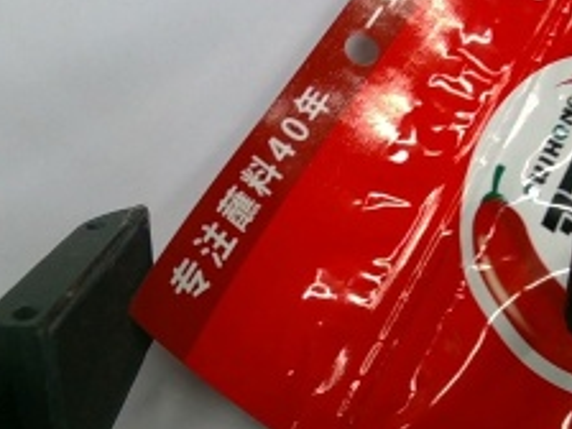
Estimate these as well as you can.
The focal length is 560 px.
Q: I want to know how far the packet seen at (476, 271) is from the camera. Reply in plain English.
A: Measured from the camera, the packet seen at (476, 271) is 11.1 cm away.
Q: When you look at this picture and think about how far things are from the camera, which would you say is nearer, pixel (220, 26) or pixel (466, 134)? Reply in plain English.
A: In the depth comparison of pixel (220, 26) and pixel (466, 134), the closer one is pixel (466, 134).
Q: What's the range from the camera to pixel (88, 128)? Reply in plain English.
A: Pixel (88, 128) sits 13.3 cm from the camera.
Q: Pixel (246, 220) further away than pixel (90, 292)?
A: yep
Q: Camera-to-pixel (287, 215) range? Reply in plain English.
A: Relative to the camera, pixel (287, 215) sits at a depth of 10.8 cm.
Q: What's the straight distance from the packet seen at (476, 271) over to pixel (90, 292)? Reply in plain English.
A: The packet seen at (476, 271) and pixel (90, 292) sit about 7.5 cm from each other.
Q: In this picture, how far from the camera is pixel (524, 417)? Reply in plain English.
A: Seen from the camera, pixel (524, 417) lies at a depth of 10.2 cm.
Q: Compute the norm of the vector from pixel (466, 134) to pixel (287, 215). Reply in plain English.
A: A straight line from pixel (466, 134) to pixel (287, 215) would be 4.6 cm long.
